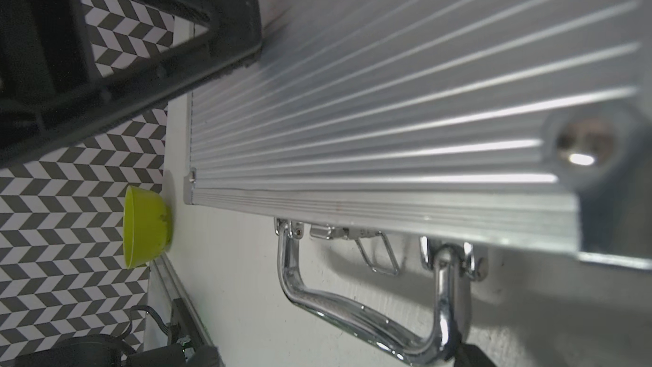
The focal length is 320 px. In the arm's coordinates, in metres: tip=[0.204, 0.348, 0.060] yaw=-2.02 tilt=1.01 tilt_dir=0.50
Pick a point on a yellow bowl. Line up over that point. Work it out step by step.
Yellow bowl: at (145, 223)
Going straight down, the gripper lands at: (422, 315)
Error right in the picture ~ -0.399 m
Error up in the picture ~ 0.003 m
Picture right, in the arm's axes = (cos(yaw), sin(yaw)) = (cos(-2.02), sin(-2.02)) = (-0.434, -0.901)
Picture up, in the arm's axes = (-sin(yaw), cos(yaw)) = (0.901, -0.434)
Move = error right * picture right + error up * picture up = -0.399 * (-0.434, -0.901) + 0.003 * (0.901, -0.434) = (0.176, 0.358) m
Target = tip + move = (0.204, 0.348) + (0.176, 0.358) = (0.380, 0.706) m
Length of the move = sqrt(0.176**2 + 0.358**2) = 0.399 m
Lined up before the move (within 0.02 m)? 0.399 >= 0.02, so no
